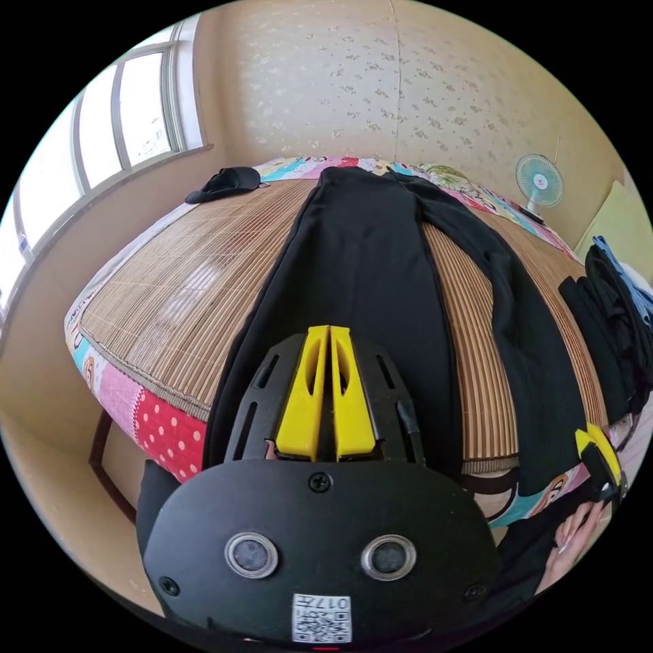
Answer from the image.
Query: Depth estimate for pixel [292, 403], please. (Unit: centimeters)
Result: Close to 7.5 centimeters.
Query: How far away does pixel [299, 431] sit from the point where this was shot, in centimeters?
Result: It's 6.5 centimeters away.
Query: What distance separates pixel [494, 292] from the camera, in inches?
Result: I'd estimate 8.2 inches.
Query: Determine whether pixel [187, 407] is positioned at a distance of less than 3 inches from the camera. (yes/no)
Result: No
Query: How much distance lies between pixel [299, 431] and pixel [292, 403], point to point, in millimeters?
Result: Approximately 13 millimeters.
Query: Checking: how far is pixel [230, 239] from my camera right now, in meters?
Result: 0.317 meters from the camera.
